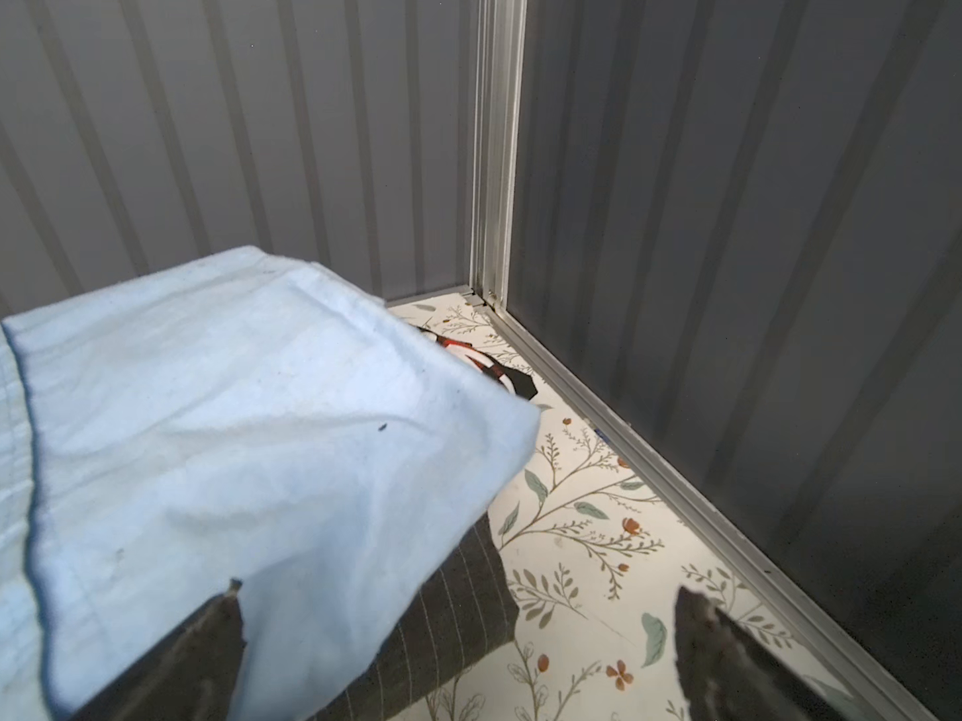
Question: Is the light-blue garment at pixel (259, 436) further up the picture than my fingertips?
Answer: yes

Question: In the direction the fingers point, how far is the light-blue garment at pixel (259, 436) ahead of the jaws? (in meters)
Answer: 0.058 meters

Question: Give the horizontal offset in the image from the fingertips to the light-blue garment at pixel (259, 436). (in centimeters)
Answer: left: 6.8 centimeters

